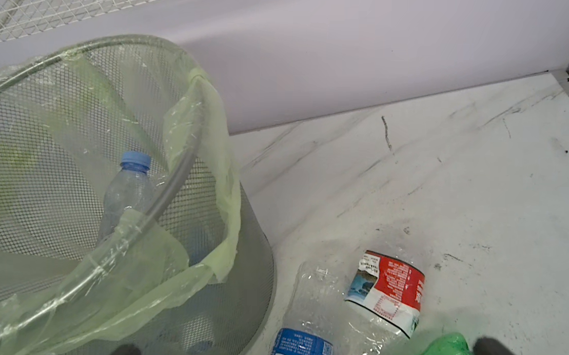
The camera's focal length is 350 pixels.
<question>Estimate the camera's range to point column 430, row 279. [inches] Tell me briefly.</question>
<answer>Point column 430, row 279 is at a depth of 16.2in.</answer>
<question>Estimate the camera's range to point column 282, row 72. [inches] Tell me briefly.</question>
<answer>Point column 282, row 72 is at a depth of 22.1in.</answer>
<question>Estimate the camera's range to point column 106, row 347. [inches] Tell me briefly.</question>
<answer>Point column 106, row 347 is at a depth of 9.9in.</answer>
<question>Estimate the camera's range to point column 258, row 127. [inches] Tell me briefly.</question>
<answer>Point column 258, row 127 is at a depth of 25.7in.</answer>
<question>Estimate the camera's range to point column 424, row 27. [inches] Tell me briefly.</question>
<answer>Point column 424, row 27 is at a depth of 19.6in.</answer>
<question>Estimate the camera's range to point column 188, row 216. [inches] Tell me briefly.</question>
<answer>Point column 188, row 216 is at a depth of 8.9in.</answer>
